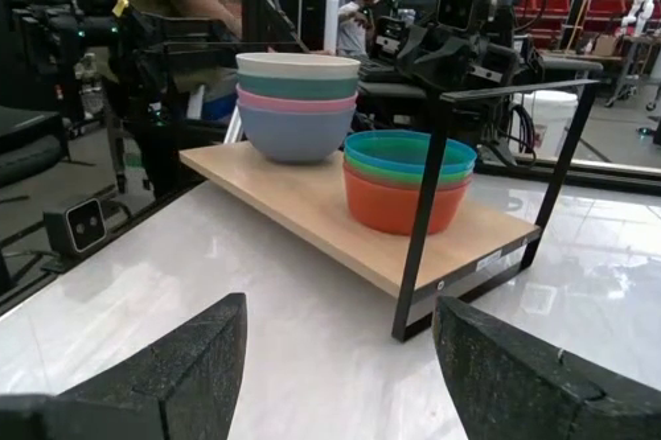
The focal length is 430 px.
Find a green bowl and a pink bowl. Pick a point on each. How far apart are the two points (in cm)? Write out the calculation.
Green bowl: at (284, 87), depth ≈ 47.2 cm
Pink bowl: at (258, 101), depth ≈ 48.8 cm
Gap across the image ≈ 3.2 cm
Depth gap = 48.8 - 47.2 = 1.6 cm
Total distance = √(gap across the image² + depth gap²) = √(3.2² + 1.6²) = 3.6 cm
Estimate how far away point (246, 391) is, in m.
0.288
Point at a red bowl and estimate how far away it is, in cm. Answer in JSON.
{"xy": [381, 205], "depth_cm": 38.1}
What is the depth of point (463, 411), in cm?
8.9
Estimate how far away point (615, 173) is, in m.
0.689
